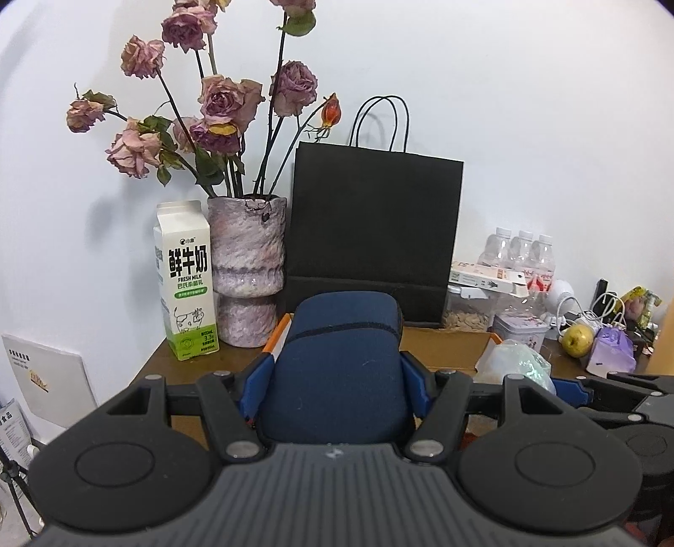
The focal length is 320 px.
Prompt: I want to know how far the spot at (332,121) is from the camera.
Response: 31.0 cm

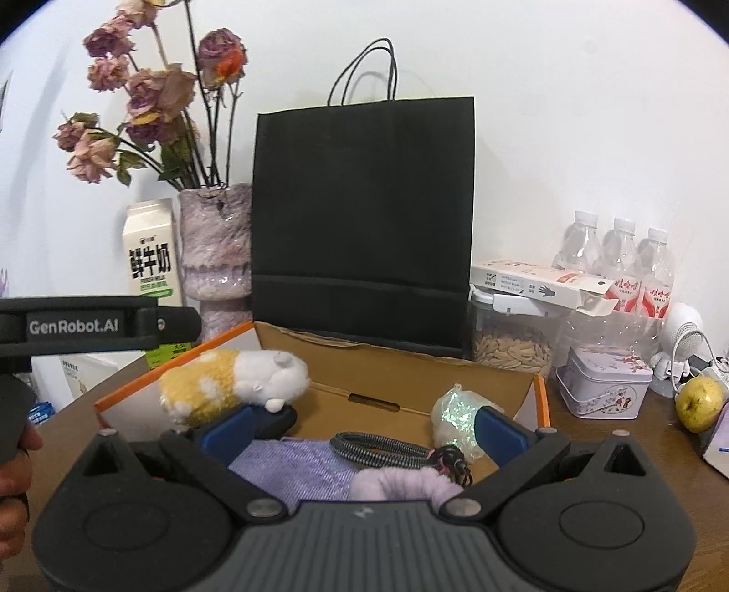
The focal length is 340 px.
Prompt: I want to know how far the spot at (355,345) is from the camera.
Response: 35.4 cm

